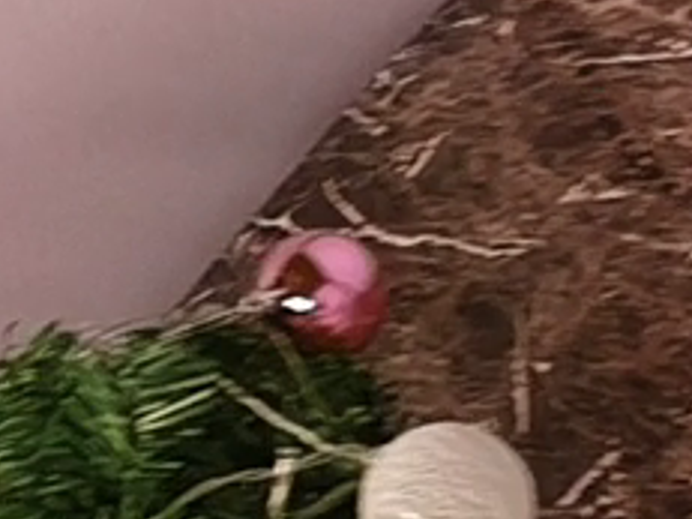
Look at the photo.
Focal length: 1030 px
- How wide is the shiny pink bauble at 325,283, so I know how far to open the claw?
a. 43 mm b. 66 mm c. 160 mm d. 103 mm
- a
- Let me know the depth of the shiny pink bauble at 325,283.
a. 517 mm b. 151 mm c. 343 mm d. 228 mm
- c
